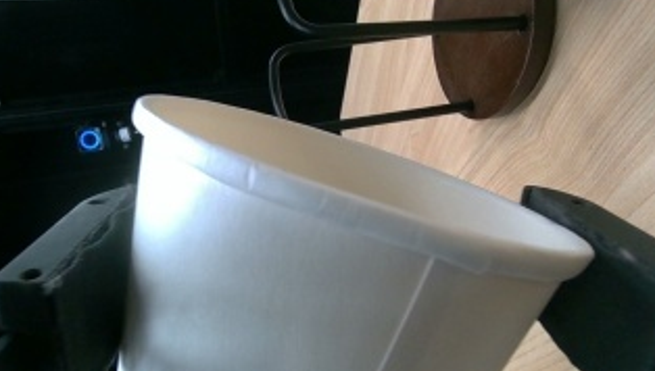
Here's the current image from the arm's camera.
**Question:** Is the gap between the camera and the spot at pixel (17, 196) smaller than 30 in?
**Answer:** no

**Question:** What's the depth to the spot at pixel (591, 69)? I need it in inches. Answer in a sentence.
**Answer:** The spot at pixel (591, 69) appears at a camera distance of 8.1 in.

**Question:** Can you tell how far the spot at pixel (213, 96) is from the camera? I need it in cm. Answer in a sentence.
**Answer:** The spot at pixel (213, 96) has a depth from the camera of 144.7 cm.

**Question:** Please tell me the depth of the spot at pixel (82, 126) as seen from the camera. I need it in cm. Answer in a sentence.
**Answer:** From the viewpoint of this photo, the spot at pixel (82, 126) is 130.6 cm away.

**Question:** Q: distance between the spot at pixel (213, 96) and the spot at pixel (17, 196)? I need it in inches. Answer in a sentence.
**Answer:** The distance separating the spot at pixel (213, 96) and the spot at pixel (17, 196) is roughly 26.7 in.

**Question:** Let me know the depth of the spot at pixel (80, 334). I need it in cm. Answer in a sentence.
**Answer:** The spot at pixel (80, 334) is at a depth of 6.5 cm.

